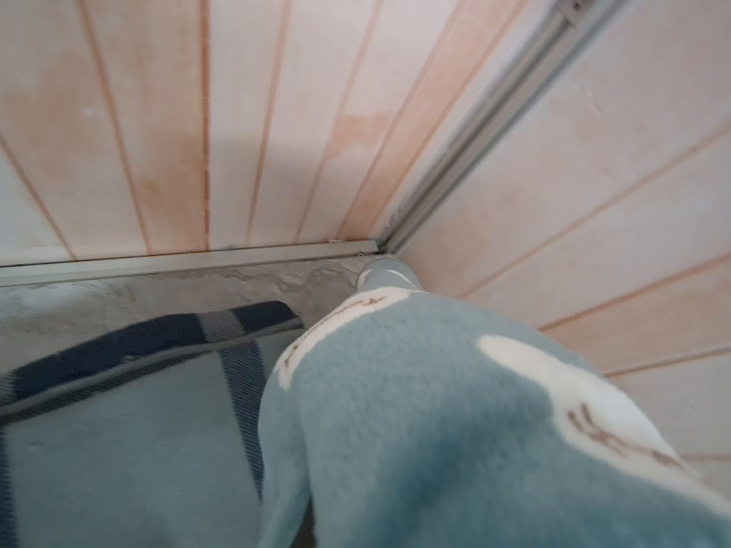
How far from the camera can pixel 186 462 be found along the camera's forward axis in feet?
0.700

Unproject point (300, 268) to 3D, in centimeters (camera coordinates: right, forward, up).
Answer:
(-9.2, 42.7, 0.8)

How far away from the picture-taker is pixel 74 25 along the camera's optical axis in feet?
0.548

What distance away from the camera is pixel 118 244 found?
0.307 meters

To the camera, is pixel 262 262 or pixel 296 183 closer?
pixel 296 183

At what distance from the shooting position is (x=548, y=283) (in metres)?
0.309

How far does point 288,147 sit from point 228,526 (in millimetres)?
281

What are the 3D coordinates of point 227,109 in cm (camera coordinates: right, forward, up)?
(-10.6, 23.2, 11.8)

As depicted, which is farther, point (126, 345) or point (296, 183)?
point (296, 183)

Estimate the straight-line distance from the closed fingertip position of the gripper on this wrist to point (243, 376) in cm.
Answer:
17.8

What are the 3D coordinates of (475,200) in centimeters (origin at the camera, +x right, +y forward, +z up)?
(13.3, 37.5, 8.4)

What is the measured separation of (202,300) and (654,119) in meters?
0.449

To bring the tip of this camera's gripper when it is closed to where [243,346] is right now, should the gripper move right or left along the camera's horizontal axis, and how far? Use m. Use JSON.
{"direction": "left", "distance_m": 0.099}

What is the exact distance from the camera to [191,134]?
0.239 metres

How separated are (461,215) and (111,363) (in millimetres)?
377

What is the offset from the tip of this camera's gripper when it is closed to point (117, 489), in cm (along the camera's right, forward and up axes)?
(-15.7, 9.7, -7.9)

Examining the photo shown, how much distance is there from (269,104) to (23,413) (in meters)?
0.254

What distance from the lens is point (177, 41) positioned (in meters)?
0.188

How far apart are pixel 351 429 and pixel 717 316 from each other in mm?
283

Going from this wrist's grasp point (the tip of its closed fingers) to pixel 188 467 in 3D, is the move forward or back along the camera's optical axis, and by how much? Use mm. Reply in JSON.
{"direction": "forward", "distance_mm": 117}

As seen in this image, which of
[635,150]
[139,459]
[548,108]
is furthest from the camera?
[548,108]

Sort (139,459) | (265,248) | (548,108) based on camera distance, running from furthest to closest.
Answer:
(265,248) → (548,108) → (139,459)

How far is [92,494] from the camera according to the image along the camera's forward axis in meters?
0.187

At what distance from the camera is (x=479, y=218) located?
14.63 inches

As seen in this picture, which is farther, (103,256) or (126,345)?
(103,256)

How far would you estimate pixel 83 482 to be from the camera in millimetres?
187

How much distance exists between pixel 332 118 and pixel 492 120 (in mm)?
169
